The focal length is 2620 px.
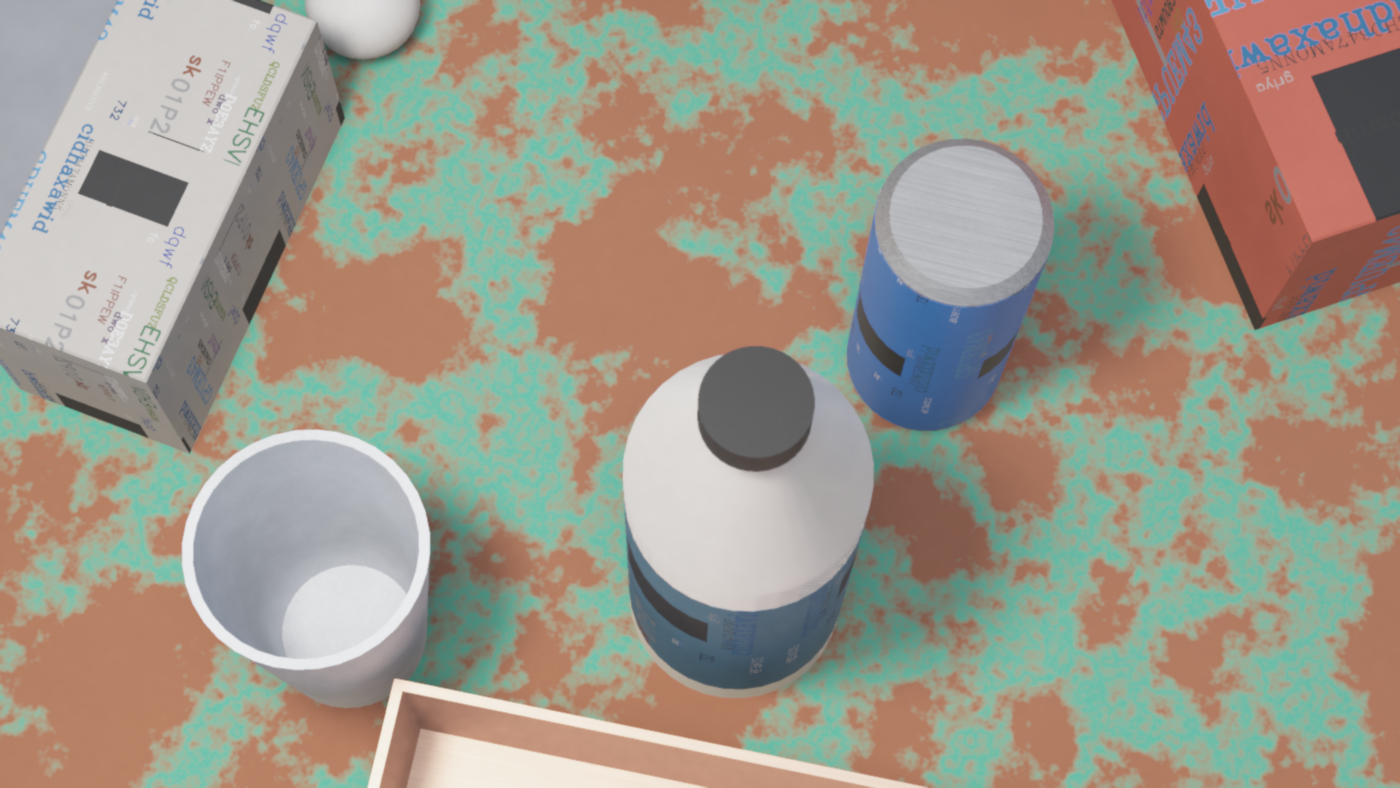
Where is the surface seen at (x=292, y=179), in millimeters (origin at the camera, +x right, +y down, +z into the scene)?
(-137, -72, 884)

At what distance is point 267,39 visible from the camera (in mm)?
843

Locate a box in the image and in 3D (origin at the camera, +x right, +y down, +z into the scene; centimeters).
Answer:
(163,209), at (-16.9, -5.8, 82.4)

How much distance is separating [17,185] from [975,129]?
0.868 meters

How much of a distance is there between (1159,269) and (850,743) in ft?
0.652

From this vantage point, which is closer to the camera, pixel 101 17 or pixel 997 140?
pixel 997 140

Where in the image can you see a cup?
(313,564)

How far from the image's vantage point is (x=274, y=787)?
0.849m

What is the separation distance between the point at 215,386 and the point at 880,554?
0.757 ft

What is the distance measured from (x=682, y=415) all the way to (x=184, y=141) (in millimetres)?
221

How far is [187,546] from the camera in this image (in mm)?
757

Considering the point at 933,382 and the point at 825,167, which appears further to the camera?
the point at 825,167

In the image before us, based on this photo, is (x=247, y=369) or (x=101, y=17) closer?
(x=247, y=369)

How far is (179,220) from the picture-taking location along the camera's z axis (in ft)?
2.701

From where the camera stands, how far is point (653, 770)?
0.837m

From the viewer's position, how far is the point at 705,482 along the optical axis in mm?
694

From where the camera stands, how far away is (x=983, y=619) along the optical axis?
869mm

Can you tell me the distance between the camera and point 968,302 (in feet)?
2.507

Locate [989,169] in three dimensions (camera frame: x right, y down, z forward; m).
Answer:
(0.085, -0.066, 0.773)
